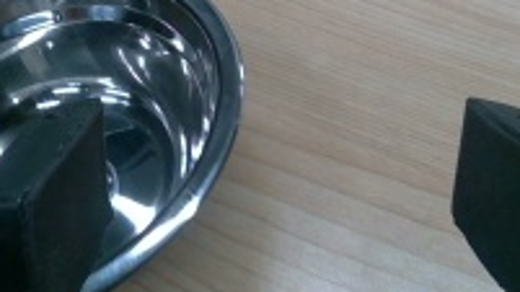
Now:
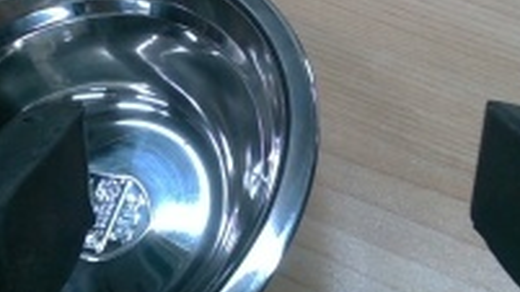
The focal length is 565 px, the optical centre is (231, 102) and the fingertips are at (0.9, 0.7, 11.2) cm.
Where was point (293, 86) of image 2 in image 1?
[226, 74]
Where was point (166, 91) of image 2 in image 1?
[131, 85]
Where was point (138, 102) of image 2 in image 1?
[106, 95]
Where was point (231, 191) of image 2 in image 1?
[178, 167]
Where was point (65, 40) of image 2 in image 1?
[50, 41]
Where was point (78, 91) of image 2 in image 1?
[57, 85]
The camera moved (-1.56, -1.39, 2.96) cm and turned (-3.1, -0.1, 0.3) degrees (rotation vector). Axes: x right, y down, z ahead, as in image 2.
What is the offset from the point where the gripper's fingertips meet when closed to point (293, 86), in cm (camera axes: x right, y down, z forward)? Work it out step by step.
Same point in image 1: (226, 74)
Lens distortion: small
With the camera's turn undone = (226, 74) rotated by (3.1, 0.1, -0.3) degrees = (227, 43)
Disparity in x = 227 − 293 = -66 px
Pixels from centre = 227 − 231 = -4 px
Depth = (focal length × move right − pixels from centre × move ahead) / disparity = (565 × (-1.56) − (-4) × 2.96) / (-66) = (-881.4 − (-11.84)) / (-66) = -869.56 / (-66) = 13.2 cm
Right of the camera = (x − centre x) × depth / focal length = (293 − 231) × 13.2 / 565 = 1.4 cm
Down from the camera = (y − centre y) × depth / focal length = (86 − 102) × 13.2 / 565 = -0.4 cm
Offset = (right, down, depth) − fingertips = (1.4, -0.4, 13.2) − (0.9, 0.7, 11.2) = (0.5, -1.1, 2.0) cm
Between the fingers? no
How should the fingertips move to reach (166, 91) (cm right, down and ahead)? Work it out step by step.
Same point in image 1: (131, 85)
Lens distortion: small
With the camera's turn undone = (131, 85) rotated by (3.1, 0.1, -0.3) degrees = (132, 55)
Disparity in y = 55 − 91 = -36 px
Pixels from centre = 55 − 102 = -47 px
Depth = (focal length × move down − pixels from centre × move ahead) / disparity = (565 × (-1.39) − (-47) × 2.96) / (-36) = (-785.35 − (-139.12)) / (-36) = -646.23 / (-36) = 18.0 cm
Right of the camera = (x − centre x) × depth / focal length = (166 − 231) × 18.0 / 565 = -2.1 cm
Down from the camera = (y − centre y) × depth / focal length = (91 − 102) × 18.0 / 565 = -0.4 cm
Offset = (right, down, depth) − fingertips = (-2.1, -0.4, 18.0) − (0.9, 0.7, 11.2) = (-3.0, -1.1, 6.8) cm
Between the fingers? no
